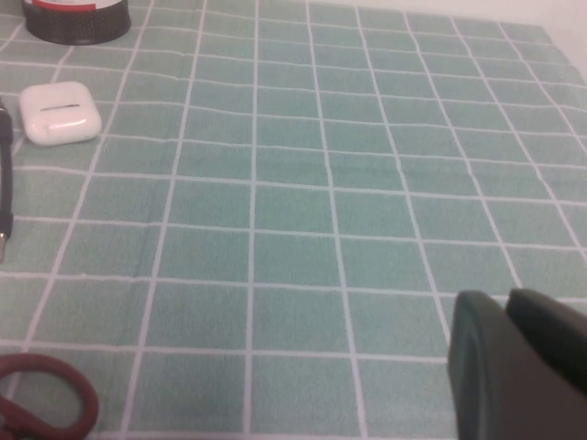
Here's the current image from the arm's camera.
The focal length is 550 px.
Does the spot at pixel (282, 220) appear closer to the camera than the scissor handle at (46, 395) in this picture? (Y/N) N
